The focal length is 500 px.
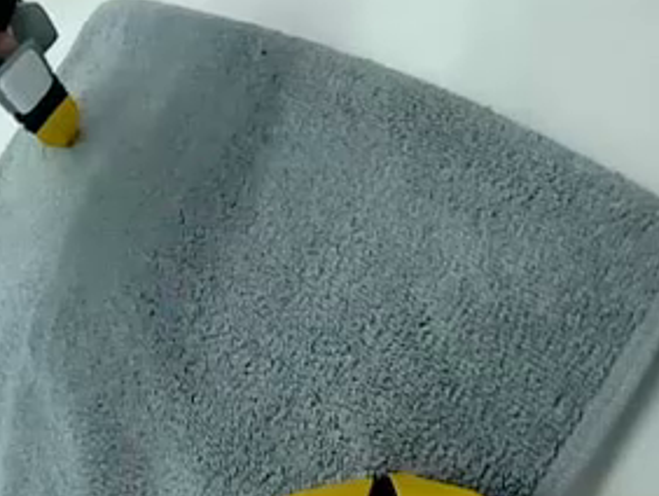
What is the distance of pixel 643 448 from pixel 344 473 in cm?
7.6

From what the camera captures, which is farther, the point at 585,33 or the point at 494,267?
the point at 585,33

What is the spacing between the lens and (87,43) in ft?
0.84

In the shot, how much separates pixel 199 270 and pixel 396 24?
0.12 m

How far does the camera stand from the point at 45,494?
0.16m

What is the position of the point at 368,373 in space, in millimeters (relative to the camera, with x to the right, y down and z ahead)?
(9, 32, 123)

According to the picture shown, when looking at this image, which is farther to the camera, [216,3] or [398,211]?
[216,3]

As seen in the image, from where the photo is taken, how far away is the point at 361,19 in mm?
189

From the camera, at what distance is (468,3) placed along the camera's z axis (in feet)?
0.56

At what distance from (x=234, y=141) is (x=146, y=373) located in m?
0.08

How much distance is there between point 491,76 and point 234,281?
10.7 centimetres

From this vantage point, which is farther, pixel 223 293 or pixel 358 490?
pixel 223 293

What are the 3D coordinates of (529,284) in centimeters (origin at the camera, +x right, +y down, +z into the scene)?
(4.8, 0.9, 11.3)

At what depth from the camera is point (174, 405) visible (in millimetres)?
143

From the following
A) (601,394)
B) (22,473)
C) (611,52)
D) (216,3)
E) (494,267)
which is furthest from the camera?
(216,3)

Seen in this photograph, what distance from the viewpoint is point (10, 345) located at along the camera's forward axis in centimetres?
19.3

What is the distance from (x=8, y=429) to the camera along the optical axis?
0.18m

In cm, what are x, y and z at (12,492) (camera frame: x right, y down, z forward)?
(-14.7, 10.6, 16.8)

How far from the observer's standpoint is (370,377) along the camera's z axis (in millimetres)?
122

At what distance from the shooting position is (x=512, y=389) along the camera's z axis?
0.11 meters

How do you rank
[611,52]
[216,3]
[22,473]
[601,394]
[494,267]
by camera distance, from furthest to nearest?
[216,3] > [22,473] > [611,52] > [494,267] > [601,394]

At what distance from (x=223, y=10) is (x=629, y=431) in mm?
253

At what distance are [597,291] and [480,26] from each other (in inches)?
4.33
